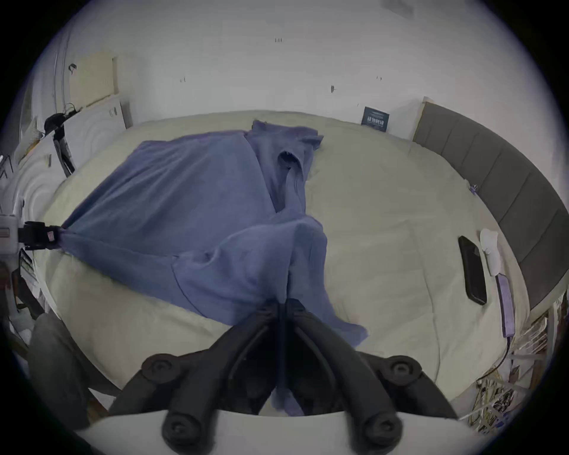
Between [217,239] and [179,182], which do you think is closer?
[217,239]

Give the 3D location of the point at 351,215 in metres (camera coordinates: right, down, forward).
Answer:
(0.099, -0.018, 0.238)

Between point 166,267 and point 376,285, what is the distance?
237 millimetres

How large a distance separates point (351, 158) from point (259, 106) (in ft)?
2.652

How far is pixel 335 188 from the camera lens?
0.918ft

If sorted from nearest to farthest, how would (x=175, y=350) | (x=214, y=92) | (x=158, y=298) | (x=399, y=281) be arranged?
(x=175, y=350)
(x=158, y=298)
(x=399, y=281)
(x=214, y=92)

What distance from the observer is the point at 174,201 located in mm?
222

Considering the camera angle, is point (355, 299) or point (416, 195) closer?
point (355, 299)

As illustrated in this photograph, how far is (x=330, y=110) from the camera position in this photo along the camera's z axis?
2.740 feet

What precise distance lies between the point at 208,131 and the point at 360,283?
0.607 metres

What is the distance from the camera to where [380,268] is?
183 millimetres

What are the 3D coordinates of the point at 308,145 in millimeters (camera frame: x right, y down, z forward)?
(55, -192, 359)

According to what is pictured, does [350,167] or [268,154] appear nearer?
[268,154]

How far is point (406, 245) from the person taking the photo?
0.208m

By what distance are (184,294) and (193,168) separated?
230mm

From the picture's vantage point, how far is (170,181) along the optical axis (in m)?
0.255

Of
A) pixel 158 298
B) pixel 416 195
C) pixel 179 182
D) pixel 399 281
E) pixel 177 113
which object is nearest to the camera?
pixel 158 298

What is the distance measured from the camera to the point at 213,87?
755mm

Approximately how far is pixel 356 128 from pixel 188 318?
930 millimetres

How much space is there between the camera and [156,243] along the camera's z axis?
0.179 metres

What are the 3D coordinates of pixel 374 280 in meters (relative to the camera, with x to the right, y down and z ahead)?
(0.105, 0.061, 0.173)

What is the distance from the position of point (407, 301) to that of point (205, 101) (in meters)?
1.315

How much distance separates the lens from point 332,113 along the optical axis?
84.8cm
